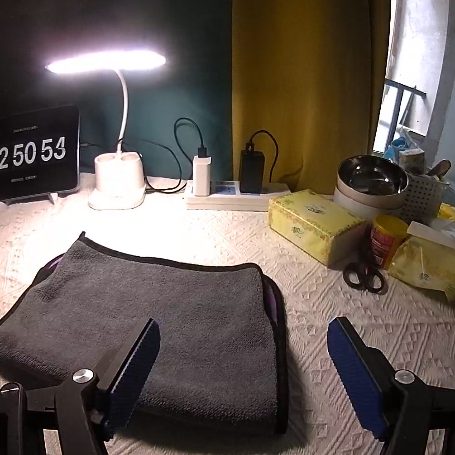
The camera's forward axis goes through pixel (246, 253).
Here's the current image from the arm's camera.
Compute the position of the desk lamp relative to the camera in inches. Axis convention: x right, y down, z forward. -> [-8.7, -5.1, 18.0]
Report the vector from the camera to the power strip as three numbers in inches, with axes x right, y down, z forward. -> [-1.2, -3.2, 18.4]
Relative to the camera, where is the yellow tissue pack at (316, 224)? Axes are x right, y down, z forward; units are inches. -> [3.8, -1.1, 14.2]
